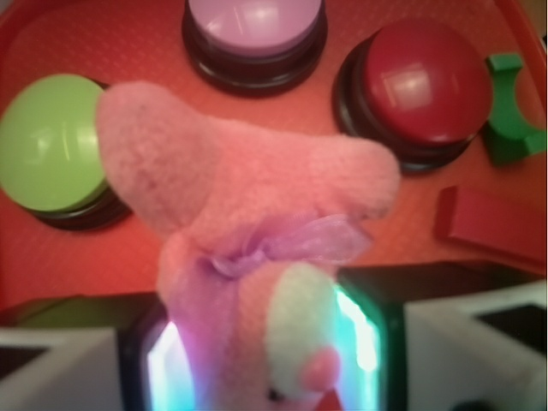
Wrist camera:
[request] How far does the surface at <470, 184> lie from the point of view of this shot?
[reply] 16.5 centimetres
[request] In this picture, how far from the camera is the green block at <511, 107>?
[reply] 15.7 centimetres
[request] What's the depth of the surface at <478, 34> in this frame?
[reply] 18.0 centimetres
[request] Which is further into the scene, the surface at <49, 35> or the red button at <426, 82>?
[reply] The surface at <49, 35>
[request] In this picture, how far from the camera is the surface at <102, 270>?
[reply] 15.4 centimetres
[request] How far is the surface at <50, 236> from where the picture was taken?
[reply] 15.5 centimetres
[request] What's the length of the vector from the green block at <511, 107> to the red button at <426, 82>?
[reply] 7.5 centimetres
